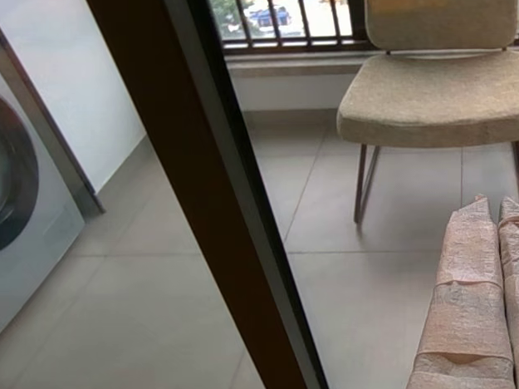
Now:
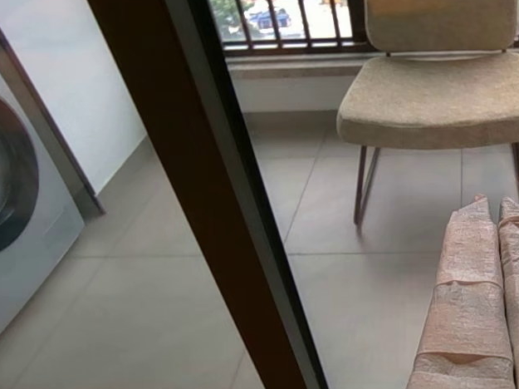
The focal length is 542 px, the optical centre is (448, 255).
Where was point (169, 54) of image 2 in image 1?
[168, 53]
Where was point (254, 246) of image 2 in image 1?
[254, 245]
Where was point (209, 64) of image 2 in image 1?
[208, 63]
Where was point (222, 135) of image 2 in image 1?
[221, 134]
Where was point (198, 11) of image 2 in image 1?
[197, 10]
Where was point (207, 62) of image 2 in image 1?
[206, 61]
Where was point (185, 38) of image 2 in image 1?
[184, 37]
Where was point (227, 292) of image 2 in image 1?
[227, 291]
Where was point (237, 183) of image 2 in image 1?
[236, 182]
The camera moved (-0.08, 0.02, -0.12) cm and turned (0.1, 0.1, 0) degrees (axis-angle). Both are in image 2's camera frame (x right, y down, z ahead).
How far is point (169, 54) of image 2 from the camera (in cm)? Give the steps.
Match in image 1: (168, 53)
Lens distortion: small
With the camera's turn undone = (168, 53) rotated by (-0.1, -0.1, 0) degrees = (167, 54)
Disparity in x = 167 - 169 = -2 px, too small to triangulate
Estimated depth: about 58.9 cm
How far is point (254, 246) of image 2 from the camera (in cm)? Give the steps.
Match in image 1: (254, 245)
Lens distortion: small
With the camera's turn undone = (254, 245) rotated by (-0.1, -0.1, 0) degrees = (253, 246)
Disparity in x = 253 - 254 = -1 px, too small to triangulate
Estimated depth: about 78.5 cm
